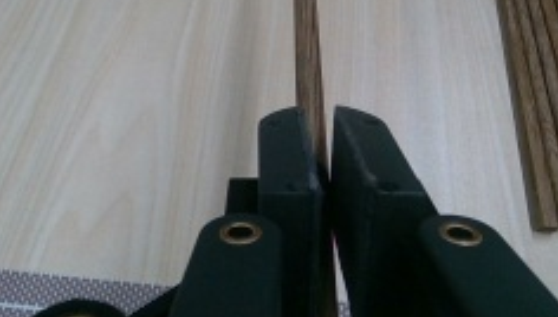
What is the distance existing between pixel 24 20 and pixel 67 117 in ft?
0.229

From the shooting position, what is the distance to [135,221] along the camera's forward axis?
20.4cm

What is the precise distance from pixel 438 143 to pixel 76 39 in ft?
0.586

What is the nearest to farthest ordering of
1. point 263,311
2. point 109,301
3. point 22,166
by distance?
point 263,311 < point 109,301 < point 22,166

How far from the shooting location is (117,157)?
218 mm

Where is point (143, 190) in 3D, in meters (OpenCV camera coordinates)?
(-0.056, 0.013, 0.210)

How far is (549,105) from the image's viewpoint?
0.710 feet

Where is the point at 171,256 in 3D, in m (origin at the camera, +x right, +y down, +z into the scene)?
(-0.041, 0.037, 0.197)

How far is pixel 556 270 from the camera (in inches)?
7.47

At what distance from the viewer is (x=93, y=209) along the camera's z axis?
0.208 m

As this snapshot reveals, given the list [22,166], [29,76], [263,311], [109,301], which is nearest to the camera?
[263,311]

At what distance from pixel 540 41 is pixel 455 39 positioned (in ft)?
0.122

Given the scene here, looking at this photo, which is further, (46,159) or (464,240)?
(46,159)

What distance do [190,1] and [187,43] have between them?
2.8 cm

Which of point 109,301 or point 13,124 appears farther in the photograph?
point 13,124

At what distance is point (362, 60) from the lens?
0.237 metres

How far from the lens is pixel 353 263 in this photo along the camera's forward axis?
83 mm

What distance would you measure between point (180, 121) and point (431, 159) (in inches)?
4.23

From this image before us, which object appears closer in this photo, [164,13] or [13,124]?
[13,124]

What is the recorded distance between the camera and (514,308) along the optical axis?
0.058 metres

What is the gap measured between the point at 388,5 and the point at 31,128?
0.178 m

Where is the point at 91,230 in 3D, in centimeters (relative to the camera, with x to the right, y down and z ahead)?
(-7.4, 2.8, 20.4)

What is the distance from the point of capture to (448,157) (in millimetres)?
212
